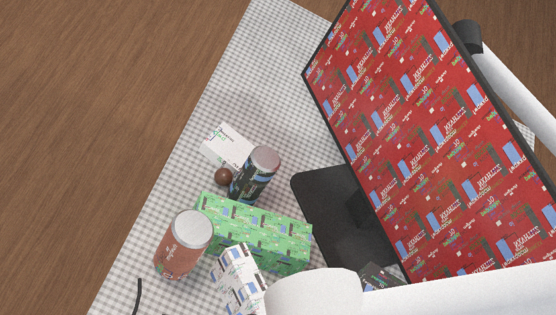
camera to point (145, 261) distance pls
approx. 1.098 m

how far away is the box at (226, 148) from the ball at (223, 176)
approx. 0.062 m

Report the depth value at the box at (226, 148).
approx. 1.245 m

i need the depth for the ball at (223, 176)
approx. 1.207 m

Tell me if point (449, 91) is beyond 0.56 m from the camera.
yes

